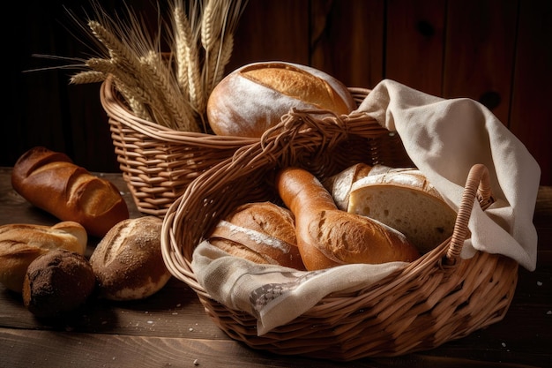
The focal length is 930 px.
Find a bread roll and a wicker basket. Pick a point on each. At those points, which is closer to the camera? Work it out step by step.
Bread roll: pixel (271, 97), depth ≈ 138.3 cm
Wicker basket: pixel (360, 312), depth ≈ 100.6 cm
Comparison: 100.6 < 138.3
Closer to the camera: wicker basket
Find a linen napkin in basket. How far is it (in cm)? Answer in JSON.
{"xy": [443, 167], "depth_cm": 117.8}
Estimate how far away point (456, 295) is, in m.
1.046
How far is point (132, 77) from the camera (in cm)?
142.8
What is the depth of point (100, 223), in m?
1.366
